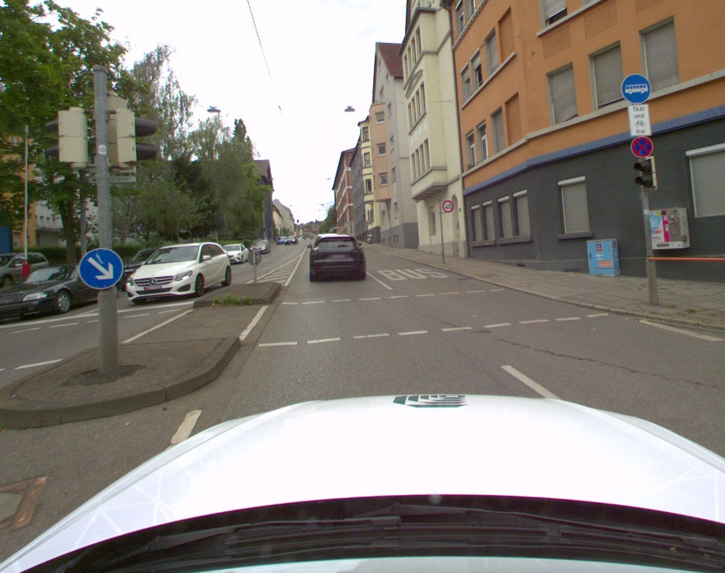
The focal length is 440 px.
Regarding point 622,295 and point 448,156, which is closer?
point 622,295

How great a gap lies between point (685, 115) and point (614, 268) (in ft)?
14.3

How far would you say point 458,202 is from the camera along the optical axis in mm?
22330

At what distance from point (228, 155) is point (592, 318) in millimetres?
55521

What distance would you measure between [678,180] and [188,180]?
4239 cm

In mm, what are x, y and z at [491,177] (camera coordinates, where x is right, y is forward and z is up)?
(5666, 18028, 4650)

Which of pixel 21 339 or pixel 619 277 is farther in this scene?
pixel 619 277

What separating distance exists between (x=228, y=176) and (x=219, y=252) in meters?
45.4

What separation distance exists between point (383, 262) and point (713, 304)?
697 inches

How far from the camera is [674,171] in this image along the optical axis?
10101 millimetres

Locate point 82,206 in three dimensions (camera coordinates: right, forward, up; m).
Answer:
(-14.74, 25.53, 4.39)

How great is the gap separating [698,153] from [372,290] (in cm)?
929

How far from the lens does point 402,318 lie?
832cm

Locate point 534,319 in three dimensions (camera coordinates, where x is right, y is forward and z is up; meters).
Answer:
(3.04, 7.48, -0.58)

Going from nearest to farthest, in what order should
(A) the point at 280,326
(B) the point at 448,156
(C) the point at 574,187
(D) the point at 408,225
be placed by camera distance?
1. (A) the point at 280,326
2. (C) the point at 574,187
3. (B) the point at 448,156
4. (D) the point at 408,225

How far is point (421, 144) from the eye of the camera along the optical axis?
25629 mm

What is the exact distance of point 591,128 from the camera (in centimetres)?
1199

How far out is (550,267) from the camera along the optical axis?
14.0 metres

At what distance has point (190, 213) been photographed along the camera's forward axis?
35288mm

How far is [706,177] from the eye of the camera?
31.6ft

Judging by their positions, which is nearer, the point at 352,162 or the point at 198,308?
the point at 198,308

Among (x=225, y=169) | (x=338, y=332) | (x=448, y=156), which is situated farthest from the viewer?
(x=225, y=169)

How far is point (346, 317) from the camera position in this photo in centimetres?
874
